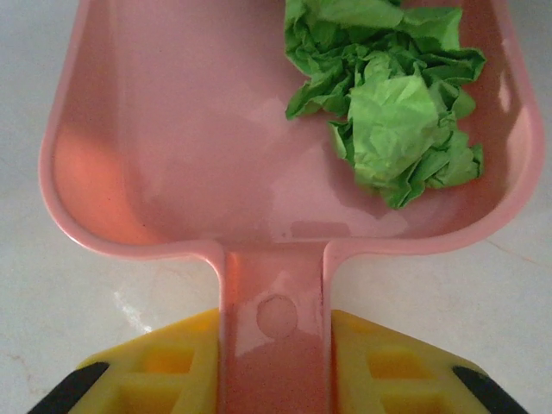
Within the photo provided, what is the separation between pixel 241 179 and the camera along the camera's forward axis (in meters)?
0.119

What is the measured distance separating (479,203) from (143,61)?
12.8cm

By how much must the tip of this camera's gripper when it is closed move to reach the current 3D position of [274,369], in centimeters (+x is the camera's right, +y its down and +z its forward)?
(-0.1, 0.1, -2.1)

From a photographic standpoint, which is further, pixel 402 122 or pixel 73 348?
pixel 73 348

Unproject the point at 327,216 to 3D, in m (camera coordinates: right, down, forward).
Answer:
(0.018, 0.003, 0.114)

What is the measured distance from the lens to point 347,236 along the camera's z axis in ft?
0.368

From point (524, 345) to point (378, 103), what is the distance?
0.085 meters

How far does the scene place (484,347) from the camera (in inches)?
4.02

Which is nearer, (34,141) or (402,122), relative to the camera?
(402,122)

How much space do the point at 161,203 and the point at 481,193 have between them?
103 millimetres

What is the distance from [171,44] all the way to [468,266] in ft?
0.438

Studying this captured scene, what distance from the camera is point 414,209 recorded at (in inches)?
4.34

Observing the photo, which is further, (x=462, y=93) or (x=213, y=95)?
(x=213, y=95)

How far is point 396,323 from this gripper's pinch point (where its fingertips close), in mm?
39

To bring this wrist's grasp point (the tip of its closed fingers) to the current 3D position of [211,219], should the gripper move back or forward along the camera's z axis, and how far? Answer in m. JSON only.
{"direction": "forward", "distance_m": 0.023}

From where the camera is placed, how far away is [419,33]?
0.105m

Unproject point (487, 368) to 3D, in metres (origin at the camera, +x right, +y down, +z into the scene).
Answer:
(0.064, 0.049, 0.101)

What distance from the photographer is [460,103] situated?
104mm

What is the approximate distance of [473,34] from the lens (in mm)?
116

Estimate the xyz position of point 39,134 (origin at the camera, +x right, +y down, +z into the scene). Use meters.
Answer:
(-0.091, -0.028, 0.130)

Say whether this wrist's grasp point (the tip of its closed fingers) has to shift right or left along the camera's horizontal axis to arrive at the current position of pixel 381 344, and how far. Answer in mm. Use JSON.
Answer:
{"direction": "right", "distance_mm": 22}

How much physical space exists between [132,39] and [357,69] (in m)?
0.091

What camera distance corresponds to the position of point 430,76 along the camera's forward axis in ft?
0.337

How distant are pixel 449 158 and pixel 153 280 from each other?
103 mm

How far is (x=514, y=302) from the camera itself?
0.103 meters
